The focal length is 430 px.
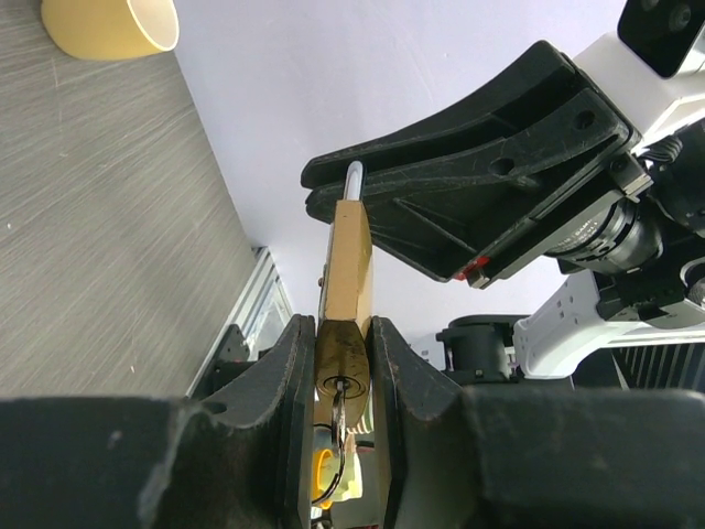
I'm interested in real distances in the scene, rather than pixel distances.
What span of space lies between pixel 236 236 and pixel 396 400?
2.349ft

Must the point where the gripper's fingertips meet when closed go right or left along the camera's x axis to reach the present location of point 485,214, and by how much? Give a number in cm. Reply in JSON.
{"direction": "right", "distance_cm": 6.4}

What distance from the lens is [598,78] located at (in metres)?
0.185

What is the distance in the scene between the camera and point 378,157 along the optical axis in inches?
7.51

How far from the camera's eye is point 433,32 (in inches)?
24.48

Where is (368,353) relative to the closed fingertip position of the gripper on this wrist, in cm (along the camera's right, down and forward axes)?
(0.9, 1.2, 0.4)

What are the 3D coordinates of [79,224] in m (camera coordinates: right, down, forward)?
(-0.276, -0.043, 0.432)

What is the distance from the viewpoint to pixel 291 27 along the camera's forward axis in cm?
63.9

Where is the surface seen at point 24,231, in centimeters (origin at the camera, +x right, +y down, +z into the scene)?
(-28.8, -3.1, 37.4)

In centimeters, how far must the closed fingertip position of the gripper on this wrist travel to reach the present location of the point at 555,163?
10.5

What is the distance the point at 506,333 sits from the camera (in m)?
0.534

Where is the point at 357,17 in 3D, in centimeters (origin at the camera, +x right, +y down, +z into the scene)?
(0.6, -36.2, 62.3)

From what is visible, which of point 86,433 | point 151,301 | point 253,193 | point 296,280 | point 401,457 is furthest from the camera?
point 296,280

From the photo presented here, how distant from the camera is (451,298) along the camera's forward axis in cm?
88.2

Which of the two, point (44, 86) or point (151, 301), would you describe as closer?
point (44, 86)

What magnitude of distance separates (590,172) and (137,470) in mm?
195

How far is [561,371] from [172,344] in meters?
0.465

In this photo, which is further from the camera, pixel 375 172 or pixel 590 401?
pixel 375 172

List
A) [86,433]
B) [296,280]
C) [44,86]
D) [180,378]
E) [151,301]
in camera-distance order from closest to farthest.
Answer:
[86,433] < [44,86] < [151,301] < [180,378] < [296,280]

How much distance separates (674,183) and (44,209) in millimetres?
489

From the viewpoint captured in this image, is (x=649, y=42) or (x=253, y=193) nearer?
(x=649, y=42)

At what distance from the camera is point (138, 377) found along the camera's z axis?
1.598ft

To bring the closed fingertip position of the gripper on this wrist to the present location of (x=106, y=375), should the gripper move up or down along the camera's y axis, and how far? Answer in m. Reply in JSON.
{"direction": "down", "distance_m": 0.094}

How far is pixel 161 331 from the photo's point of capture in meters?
0.536

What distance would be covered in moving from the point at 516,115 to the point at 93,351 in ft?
1.440

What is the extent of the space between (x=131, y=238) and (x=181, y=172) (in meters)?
0.154

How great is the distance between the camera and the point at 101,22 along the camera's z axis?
405mm
